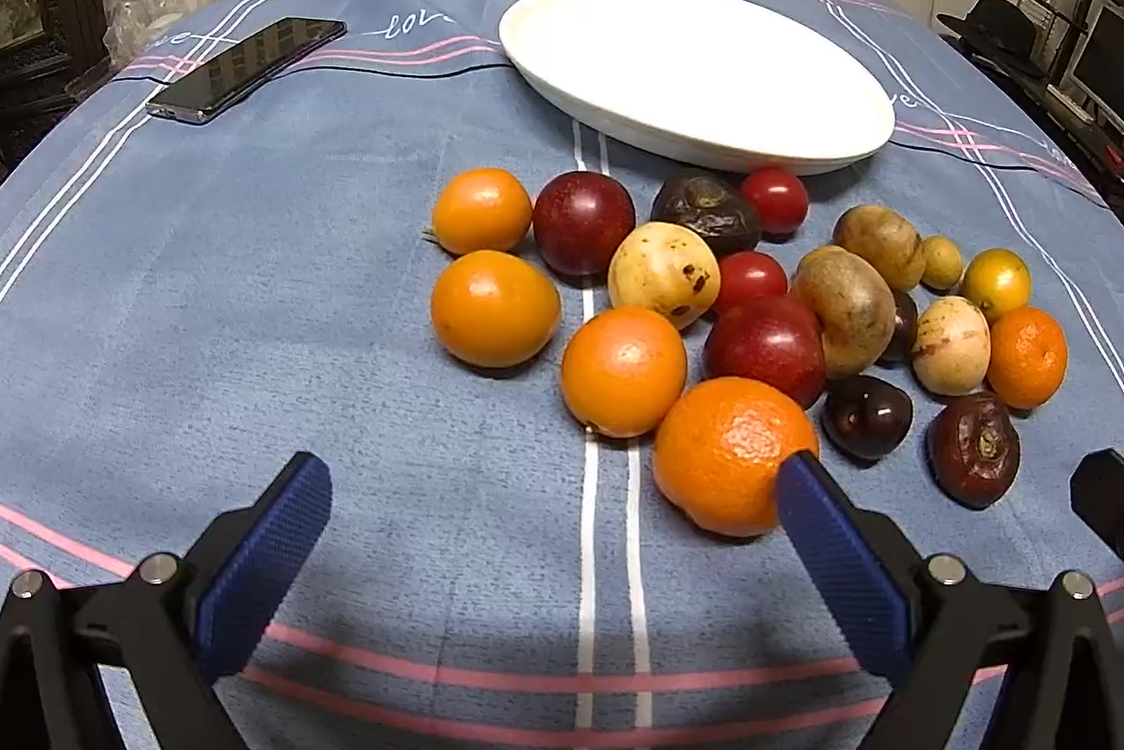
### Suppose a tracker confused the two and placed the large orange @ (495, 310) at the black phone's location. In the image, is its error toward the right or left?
left

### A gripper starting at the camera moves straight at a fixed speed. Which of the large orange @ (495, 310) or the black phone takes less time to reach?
the large orange

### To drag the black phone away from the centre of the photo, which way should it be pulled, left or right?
left

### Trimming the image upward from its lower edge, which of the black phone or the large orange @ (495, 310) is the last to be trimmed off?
the black phone

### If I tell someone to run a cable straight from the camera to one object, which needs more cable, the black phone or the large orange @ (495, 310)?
the black phone

